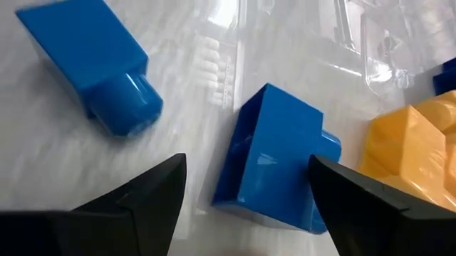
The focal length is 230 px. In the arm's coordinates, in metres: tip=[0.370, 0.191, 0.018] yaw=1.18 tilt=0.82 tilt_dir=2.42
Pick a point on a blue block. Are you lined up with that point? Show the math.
Blue block: at (277, 160)
Spot straight below the gripper: (248, 167)
Error right in the image ≈ 0.010 m
Error up in the image ≈ 0.002 m
Image right, in the arm's axes = (cos(yaw), sin(yaw)) = (cos(1.18), sin(1.18)) = (0.381, 0.925)
Image up, in the arm's axes = (-sin(yaw), cos(yaw)) = (-0.925, 0.381)
Move = error right × image right + error up × image up = 0.010 × (0.381, 0.925) + 0.002 × (-0.925, 0.381) = (0.002, 0.010) m
Goal = tip + move = (0.370, 0.191) + (0.002, 0.010) = (0.372, 0.201) m
Distance to move = √(0.002² + 0.010²) = 0.010 m
Lined up (within 0.02 m)? 0.010 < 0.02, so yes
